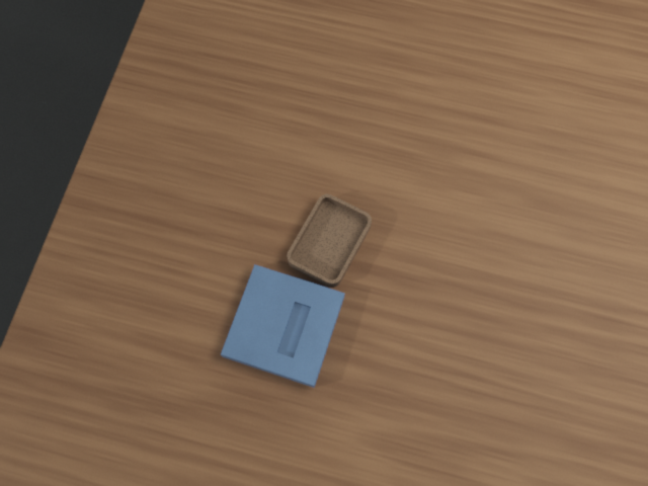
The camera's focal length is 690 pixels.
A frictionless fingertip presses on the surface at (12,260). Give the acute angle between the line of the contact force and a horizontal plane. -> 90°
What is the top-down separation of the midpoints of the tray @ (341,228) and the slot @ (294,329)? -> 8.3 cm
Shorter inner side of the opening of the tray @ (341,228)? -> 4.4 cm
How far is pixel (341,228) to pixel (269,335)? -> 11.1 cm
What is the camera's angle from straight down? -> 19°
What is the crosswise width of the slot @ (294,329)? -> 1.4 cm
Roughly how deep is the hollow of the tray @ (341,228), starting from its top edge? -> 1.0 cm
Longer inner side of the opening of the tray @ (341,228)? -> 6.4 cm
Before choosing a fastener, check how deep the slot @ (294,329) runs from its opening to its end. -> 0.4 cm
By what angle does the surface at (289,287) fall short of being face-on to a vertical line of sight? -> 0°
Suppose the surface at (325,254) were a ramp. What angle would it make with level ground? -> 0°
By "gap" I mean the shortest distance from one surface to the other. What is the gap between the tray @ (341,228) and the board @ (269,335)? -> 0.4 cm
